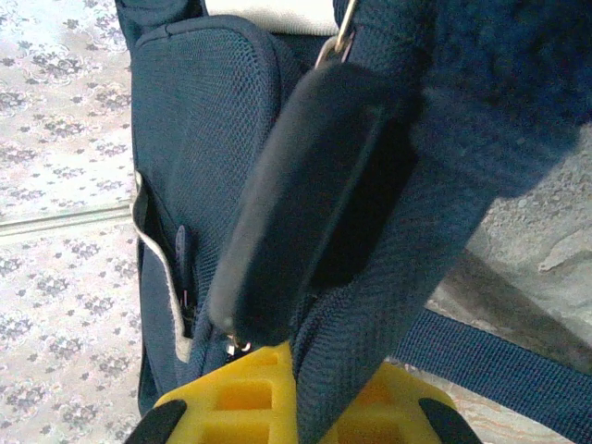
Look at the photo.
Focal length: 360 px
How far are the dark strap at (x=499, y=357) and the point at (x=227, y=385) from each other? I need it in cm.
9.7 centimetres.
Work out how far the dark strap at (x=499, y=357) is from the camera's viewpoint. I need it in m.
0.120 metres.
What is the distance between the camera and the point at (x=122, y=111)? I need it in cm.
53.2 centimetres.
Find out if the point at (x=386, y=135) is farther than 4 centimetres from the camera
Yep.
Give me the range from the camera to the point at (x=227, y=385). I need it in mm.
70 millimetres.
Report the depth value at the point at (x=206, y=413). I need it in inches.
2.4 inches.
